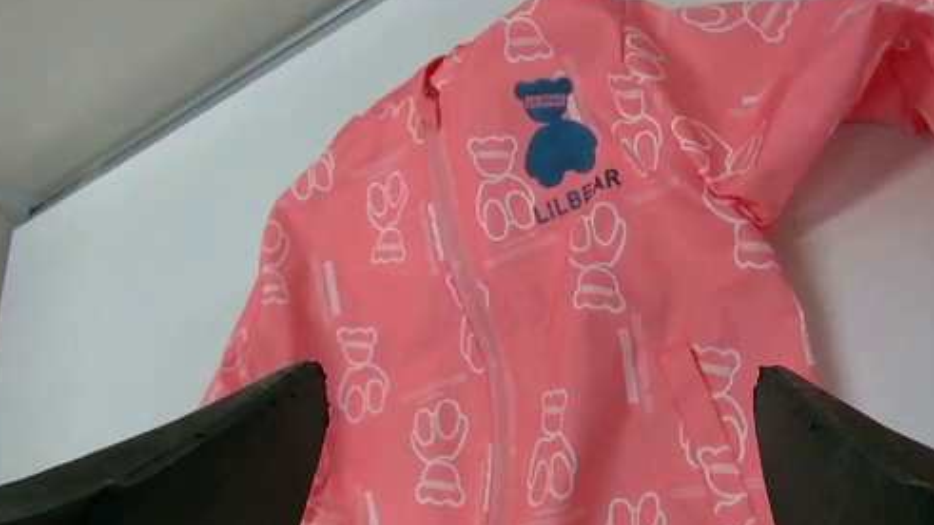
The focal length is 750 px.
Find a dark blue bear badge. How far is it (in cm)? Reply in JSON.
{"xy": [546, 130], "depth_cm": 46.2}
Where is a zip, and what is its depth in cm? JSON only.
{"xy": [499, 434], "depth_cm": 45.1}
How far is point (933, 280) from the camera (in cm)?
38.0
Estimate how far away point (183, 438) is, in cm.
10.1
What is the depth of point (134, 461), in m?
0.093
